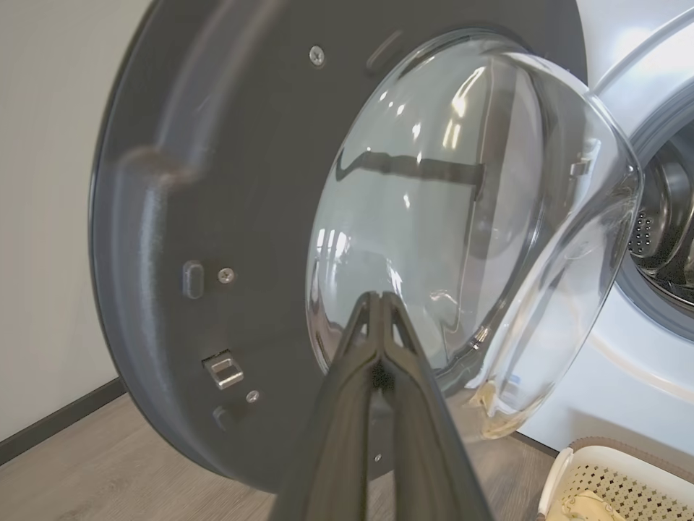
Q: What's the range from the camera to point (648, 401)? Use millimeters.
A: 443mm
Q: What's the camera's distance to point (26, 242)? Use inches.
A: 26.2in
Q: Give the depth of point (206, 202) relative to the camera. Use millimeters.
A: 134mm
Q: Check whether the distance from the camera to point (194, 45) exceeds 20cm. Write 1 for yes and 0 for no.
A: 0
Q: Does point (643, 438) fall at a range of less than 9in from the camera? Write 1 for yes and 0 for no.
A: 0
